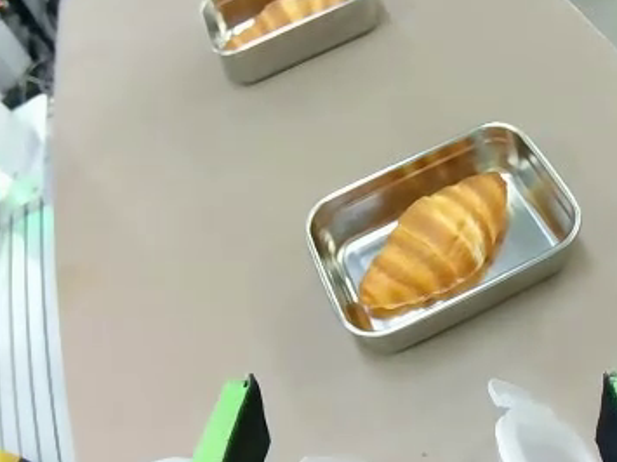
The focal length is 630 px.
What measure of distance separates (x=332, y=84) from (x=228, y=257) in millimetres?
209

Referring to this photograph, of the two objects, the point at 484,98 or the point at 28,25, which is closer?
the point at 484,98

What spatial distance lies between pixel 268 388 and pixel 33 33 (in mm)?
2432

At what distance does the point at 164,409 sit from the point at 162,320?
0.082 m

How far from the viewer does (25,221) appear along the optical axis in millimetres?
888

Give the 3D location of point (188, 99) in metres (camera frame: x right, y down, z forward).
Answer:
(-0.136, -0.145, 0.685)

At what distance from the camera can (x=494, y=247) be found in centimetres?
46.4

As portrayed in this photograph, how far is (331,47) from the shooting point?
653 millimetres

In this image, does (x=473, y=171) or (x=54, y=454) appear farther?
(x=54, y=454)

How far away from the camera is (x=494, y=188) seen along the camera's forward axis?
0.472 meters

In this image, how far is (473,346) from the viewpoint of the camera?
1.442 feet

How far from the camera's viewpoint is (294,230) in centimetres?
54.4

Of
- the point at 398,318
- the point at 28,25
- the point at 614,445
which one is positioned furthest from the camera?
the point at 28,25

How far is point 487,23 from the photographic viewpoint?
23.79 inches

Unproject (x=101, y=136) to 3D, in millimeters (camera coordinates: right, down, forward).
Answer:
(-243, -107, 702)

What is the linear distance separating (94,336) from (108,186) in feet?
0.569

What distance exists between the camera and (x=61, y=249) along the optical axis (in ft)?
2.059

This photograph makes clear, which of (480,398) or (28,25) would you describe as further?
(28,25)

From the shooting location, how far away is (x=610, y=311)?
41.5cm

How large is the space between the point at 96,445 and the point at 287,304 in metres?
0.206

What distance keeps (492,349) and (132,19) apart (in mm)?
659

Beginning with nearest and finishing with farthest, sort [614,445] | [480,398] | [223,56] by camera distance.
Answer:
[614,445], [480,398], [223,56]

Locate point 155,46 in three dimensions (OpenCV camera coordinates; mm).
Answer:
(-199, -232, 764)
